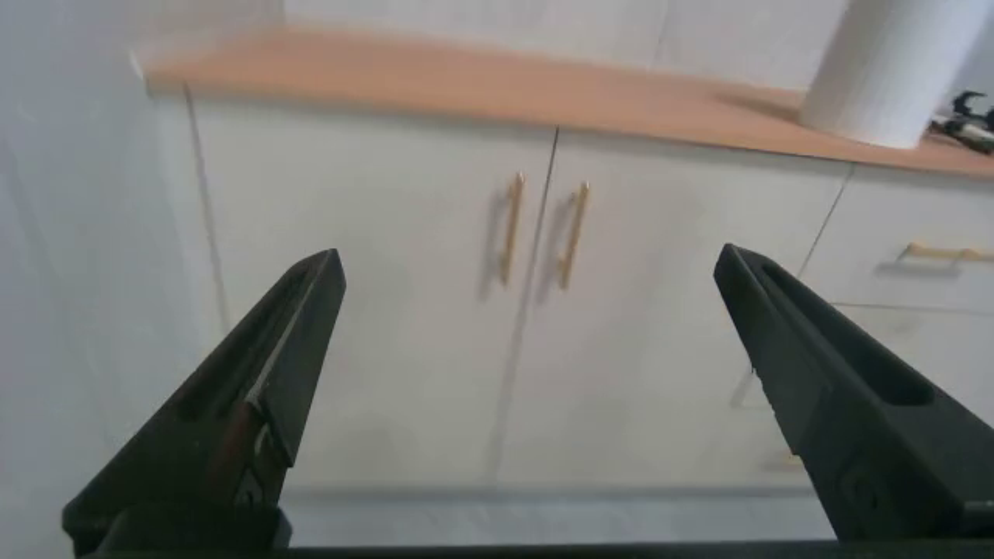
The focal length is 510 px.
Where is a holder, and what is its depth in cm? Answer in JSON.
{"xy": [901, 70], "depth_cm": 63.1}
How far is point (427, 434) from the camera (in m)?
0.829
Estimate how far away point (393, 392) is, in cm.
76.9
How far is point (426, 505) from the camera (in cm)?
100.5
